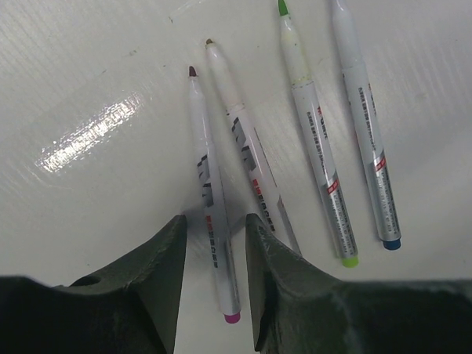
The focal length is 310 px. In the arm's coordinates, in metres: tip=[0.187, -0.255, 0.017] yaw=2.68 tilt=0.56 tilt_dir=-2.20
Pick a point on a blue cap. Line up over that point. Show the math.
Blue cap: at (393, 244)
Spot straight below the gripper: (216, 219)
Offset right in the picture ≈ 0.094 m
Offset up in the picture ≈ -0.018 m
Picture right, in the arm's axes = (cos(yaw), sin(yaw)) = (cos(2.68), sin(2.68)) = (-0.895, 0.445)
Picture up, in the arm's axes = (-sin(yaw), cos(yaw)) = (-0.445, -0.895)
Move = offset right * picture right + offset up * picture up = 0.094 * (-0.895, 0.445) + (-0.018) * (-0.445, -0.895) = (-0.076, 0.058) m
New position = tip + move = (0.187, -0.255) + (-0.076, 0.058) = (0.111, -0.197) m
Length of the move = sqrt((-0.076)^2 + 0.058^2) = 0.096 m
Lined up already (within 0.02 m)? 0.096 >= 0.02, so no
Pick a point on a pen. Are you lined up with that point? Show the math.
Pen: at (355, 72)
Spot straight below the gripper: (216, 219)
Offset right in the picture ≈ 0.061 m
Offset up in the picture ≈ 0.068 m
Picture right, in the arm's axes = (cos(yaw), sin(yaw)) = (cos(2.68), sin(2.68)) = (-0.895, 0.445)
Picture up, in the arm's axes = (-sin(yaw), cos(yaw)) = (-0.445, -0.895)
Move = offset right * picture right + offset up * picture up = 0.061 * (-0.895, 0.445) + 0.068 * (-0.445, -0.895) = (-0.085, -0.034) m
New position = tip + move = (0.187, -0.255) + (-0.085, -0.034) = (0.102, -0.289) m
Length of the move = sqrt((-0.085)^2 + (-0.034)^2) = 0.092 m
Lined up (within 0.02 m)? 0.092 >= 0.02, so no
